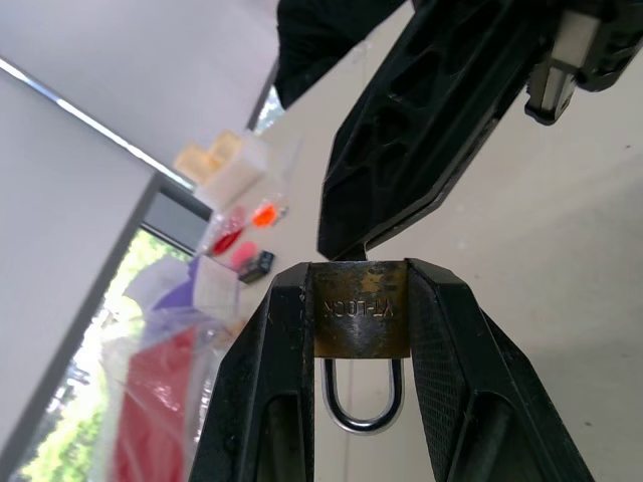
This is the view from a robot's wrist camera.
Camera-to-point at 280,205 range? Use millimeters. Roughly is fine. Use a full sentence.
The estimated depth of the point at 280,205 from the camera is 520 millimeters.
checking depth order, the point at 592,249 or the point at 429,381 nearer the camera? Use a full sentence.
Of the two, the point at 592,249 and the point at 429,381, the one nearest the camera is the point at 429,381.
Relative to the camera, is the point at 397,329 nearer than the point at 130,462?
yes
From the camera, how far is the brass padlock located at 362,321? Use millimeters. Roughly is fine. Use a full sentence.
The camera is separated from the brass padlock located at 362,321 by 95 millimeters.
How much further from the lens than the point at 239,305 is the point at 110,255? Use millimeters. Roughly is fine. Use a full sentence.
In this image, the point at 110,255 is behind the point at 239,305 by roughly 323 millimeters.
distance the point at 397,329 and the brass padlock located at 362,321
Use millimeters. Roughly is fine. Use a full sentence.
Measured point to point, the point at 397,329 and the brass padlock located at 362,321 are 9 millimeters apart.
